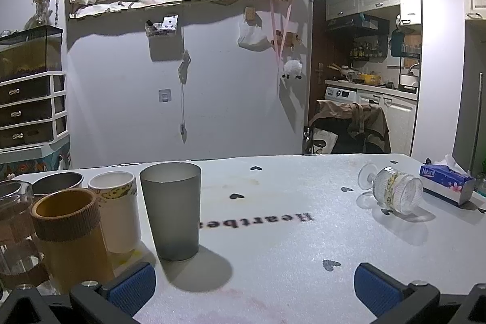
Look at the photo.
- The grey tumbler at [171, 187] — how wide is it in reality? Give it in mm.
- Roughly 65 mm.
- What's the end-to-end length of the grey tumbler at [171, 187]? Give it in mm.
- Roughly 127 mm.
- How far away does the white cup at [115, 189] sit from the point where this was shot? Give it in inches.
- Roughly 13.2 in.
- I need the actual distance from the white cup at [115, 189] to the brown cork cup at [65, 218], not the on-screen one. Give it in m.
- Roughly 0.114 m.
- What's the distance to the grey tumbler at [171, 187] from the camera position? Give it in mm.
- Roughly 334 mm.
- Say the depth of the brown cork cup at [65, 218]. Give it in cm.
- Roughly 22.5 cm.
